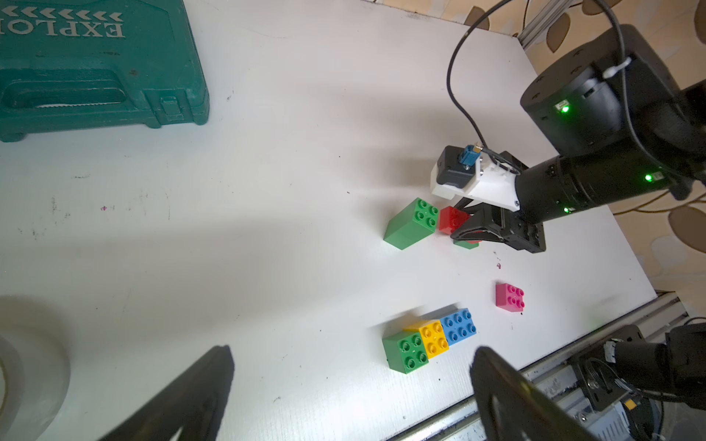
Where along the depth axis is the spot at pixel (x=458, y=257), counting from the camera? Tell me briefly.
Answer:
37.5 cm or so.
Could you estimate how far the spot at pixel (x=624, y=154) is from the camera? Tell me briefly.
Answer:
Estimated at 20.5 cm.
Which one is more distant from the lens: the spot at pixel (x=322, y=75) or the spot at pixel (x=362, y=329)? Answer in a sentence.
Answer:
That would be the spot at pixel (x=322, y=75).
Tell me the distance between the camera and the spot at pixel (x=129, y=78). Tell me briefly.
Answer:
Depth: 25.1 cm.
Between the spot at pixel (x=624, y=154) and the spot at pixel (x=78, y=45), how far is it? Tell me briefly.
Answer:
roughly 51.7 cm
